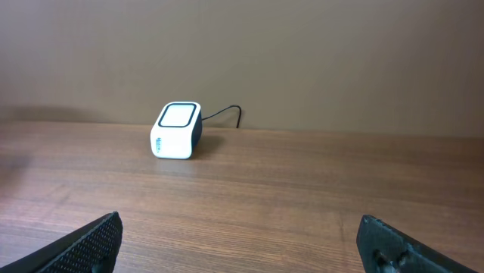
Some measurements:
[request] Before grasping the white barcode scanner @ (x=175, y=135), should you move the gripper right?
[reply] no
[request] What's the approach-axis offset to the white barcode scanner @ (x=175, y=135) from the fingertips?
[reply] 37.5 cm
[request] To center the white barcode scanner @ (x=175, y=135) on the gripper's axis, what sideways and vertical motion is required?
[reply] 13.0 cm to the left; 13.2 cm down
